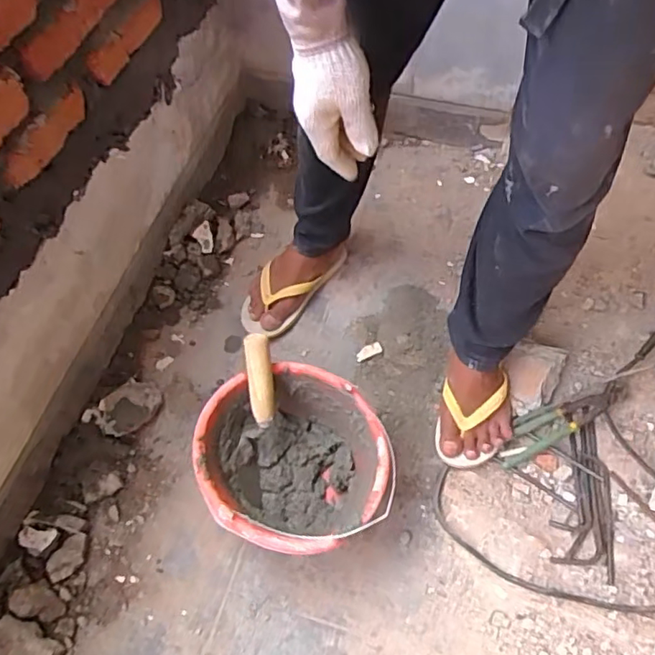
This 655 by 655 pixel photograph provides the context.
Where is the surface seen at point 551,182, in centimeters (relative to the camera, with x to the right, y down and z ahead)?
(21.9, -14.2, 55.2)

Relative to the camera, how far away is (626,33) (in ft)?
1.508

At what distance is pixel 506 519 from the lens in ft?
2.614

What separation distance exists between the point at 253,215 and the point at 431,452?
588 mm

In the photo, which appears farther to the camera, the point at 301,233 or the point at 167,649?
the point at 301,233

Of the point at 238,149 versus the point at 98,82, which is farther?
the point at 238,149

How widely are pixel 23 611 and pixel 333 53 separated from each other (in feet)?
2.590

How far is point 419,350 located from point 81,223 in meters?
0.566

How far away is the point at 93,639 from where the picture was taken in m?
0.760

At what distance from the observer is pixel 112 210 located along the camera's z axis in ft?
2.848

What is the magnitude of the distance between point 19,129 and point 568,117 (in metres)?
0.606

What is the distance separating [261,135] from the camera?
127.7cm

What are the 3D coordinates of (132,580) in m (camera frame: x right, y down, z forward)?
(-0.274, 0.356, 0.793)

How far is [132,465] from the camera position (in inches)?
34.46

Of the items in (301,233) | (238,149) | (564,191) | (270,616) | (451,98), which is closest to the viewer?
(564,191)

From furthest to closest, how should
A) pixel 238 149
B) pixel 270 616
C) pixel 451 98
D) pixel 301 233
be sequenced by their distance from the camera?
pixel 238 149 > pixel 451 98 > pixel 301 233 > pixel 270 616

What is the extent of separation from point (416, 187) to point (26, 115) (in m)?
0.755

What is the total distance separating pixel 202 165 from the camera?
1.123 m

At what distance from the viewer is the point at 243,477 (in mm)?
790

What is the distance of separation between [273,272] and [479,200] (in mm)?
466

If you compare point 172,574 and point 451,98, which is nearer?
point 172,574

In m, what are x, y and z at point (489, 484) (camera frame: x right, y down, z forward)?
(0.238, 0.231, 0.830)

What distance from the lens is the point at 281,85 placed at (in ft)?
4.035
